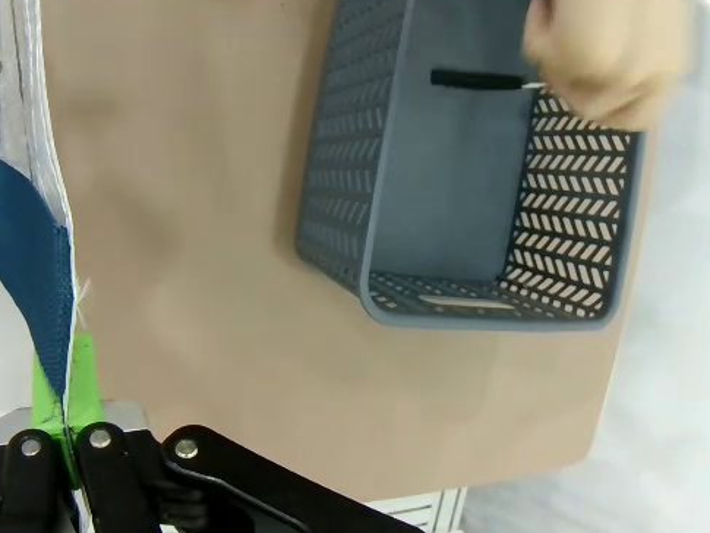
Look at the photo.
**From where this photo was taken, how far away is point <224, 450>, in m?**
0.099 m

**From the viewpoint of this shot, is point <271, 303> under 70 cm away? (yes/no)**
yes

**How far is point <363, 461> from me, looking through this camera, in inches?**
15.8 in

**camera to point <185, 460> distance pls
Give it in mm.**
96 mm

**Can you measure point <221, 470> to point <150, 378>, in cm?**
34.1 cm

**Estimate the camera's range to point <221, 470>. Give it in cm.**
9.4 cm

